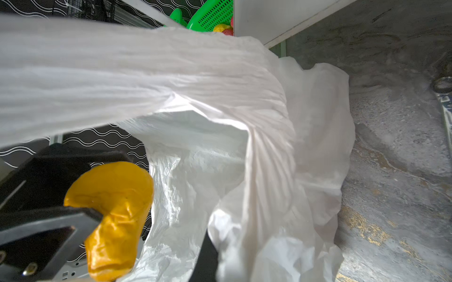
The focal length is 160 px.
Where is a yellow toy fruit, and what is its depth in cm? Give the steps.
Pixel: (113, 189)
Edge pixels: (98, 166), (134, 263)
Size in the image = sqrt((134 - 98)**2 + (263 - 166)**2) = 103 px
Physical size ~ 7.6 cm
Distance from the camera = focal length * physical size / size in the image = 160 * 7.6 / 103 = 11.8 cm
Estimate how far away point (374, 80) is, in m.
0.241
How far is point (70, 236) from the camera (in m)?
0.108
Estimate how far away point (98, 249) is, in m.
0.112
